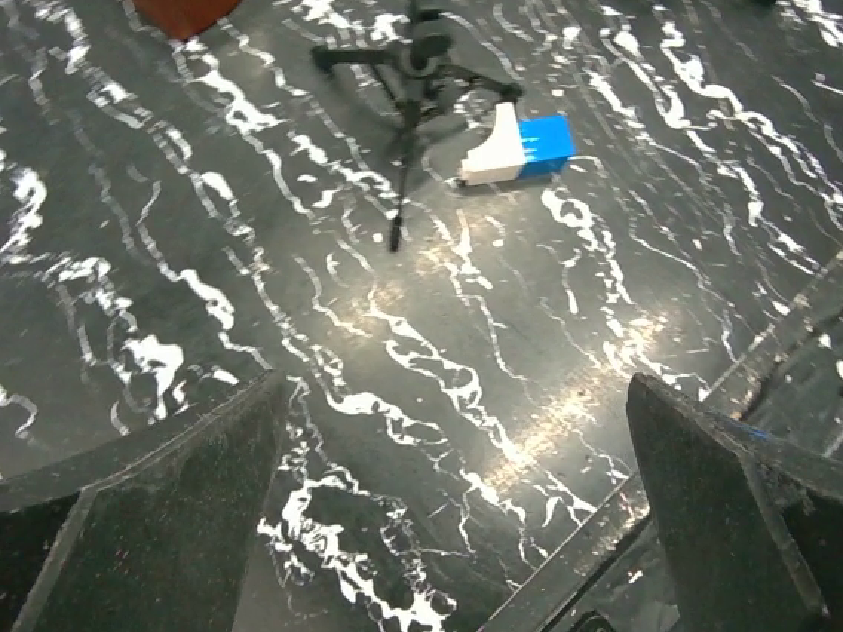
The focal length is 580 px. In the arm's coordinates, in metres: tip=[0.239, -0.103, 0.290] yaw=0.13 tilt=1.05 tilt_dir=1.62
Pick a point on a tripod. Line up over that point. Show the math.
Tripod: pixel (420, 77)
Spot straight below the gripper: (404, 406)
Error right in the image ≈ 0.000 m
Error up in the image ≈ 0.195 m
Image right, in the arm's axes = (cos(yaw), sin(yaw)) = (cos(0.13), sin(0.13)) = (0.992, 0.130)
Image up, in the arm's axes = (-sin(yaw), cos(yaw)) = (-0.130, 0.992)
Move = error right × image right + error up × image up = 0.000 × (0.992, 0.130) + 0.195 × (-0.130, 0.992) = (-0.025, 0.193) m
New position = tip + move = (0.239, -0.103) + (-0.025, 0.193) = (0.214, 0.090) m
Distance to move = √((-0.025)² + 0.193²) = 0.195 m
Lined up before the move (within 0.02 m)? 0.195 ≥ 0.02, so no
